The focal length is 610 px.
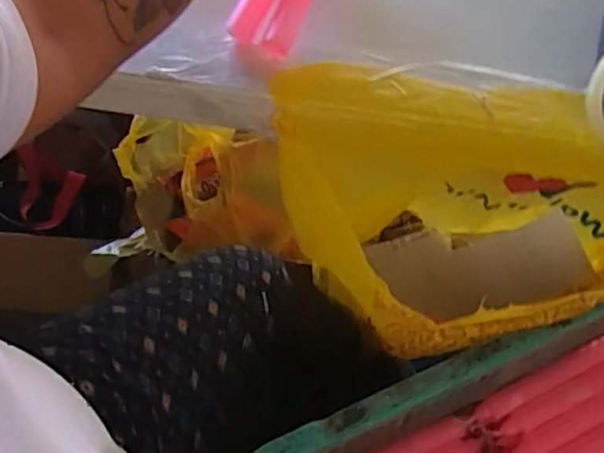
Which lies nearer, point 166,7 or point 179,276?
point 166,7

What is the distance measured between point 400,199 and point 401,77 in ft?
0.34

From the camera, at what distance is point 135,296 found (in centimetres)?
54.2

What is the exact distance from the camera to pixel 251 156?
0.81 metres

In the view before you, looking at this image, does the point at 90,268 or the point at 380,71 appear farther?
the point at 90,268

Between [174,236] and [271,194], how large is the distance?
0.516 ft

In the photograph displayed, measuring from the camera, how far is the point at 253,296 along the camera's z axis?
594 mm

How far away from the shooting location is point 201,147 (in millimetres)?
856

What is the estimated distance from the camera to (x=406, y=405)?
0.47 meters

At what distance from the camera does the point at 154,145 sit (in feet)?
2.82

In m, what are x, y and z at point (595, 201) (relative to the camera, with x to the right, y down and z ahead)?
(0.252, -0.023, 0.541)

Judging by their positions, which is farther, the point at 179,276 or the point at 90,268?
the point at 90,268

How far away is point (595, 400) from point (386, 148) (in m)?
0.37

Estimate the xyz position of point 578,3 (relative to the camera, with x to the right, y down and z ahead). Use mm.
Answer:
(237, -193, 529)

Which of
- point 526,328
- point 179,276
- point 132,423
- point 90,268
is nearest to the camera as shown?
point 132,423

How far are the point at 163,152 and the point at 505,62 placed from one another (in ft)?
1.69

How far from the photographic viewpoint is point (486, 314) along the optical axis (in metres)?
0.49

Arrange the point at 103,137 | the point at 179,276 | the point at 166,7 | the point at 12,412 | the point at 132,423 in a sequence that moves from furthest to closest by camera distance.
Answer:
the point at 103,137, the point at 179,276, the point at 132,423, the point at 166,7, the point at 12,412

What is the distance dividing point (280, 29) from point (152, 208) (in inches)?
18.69

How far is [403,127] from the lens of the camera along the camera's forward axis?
0.46 m

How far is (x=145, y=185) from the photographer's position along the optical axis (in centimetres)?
85.5

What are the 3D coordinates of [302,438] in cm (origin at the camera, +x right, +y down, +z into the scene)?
(-0.1, 15.1, 44.8)

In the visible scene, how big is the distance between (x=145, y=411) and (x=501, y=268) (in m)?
0.36
